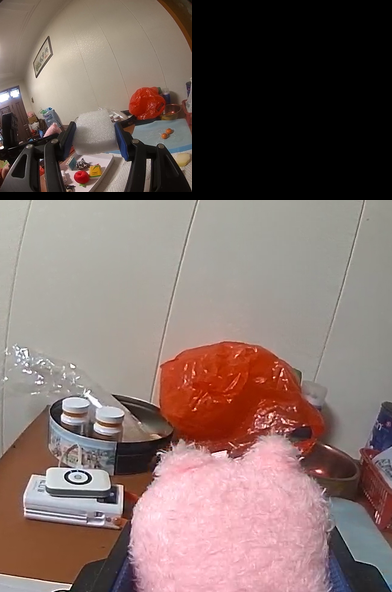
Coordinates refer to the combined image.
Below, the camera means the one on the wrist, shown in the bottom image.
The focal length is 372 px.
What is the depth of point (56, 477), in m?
0.495
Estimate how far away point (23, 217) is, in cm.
65.4
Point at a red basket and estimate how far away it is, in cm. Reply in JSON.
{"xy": [390, 493], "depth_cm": 66.2}
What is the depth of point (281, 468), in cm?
10.9
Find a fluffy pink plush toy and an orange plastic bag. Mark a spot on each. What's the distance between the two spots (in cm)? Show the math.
Fluffy pink plush toy: pixel (231, 566), depth ~ 8.9 cm
Orange plastic bag: pixel (233, 398), depth ~ 66.6 cm
Difference across the image ~ 10.9 cm
Depth difference = 66.6 - 8.9 = 57.7 cm
Distance = sqrt(difference across the image**2 + depth difference**2) = sqrt(10.9**2 + 57.7**2) = 58.7 cm
